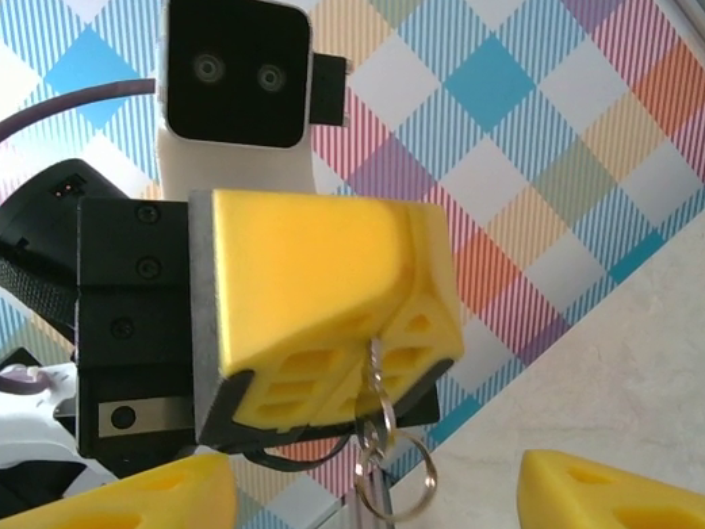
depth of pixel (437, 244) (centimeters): 9.3
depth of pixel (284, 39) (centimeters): 16.1
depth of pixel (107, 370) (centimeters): 14.0
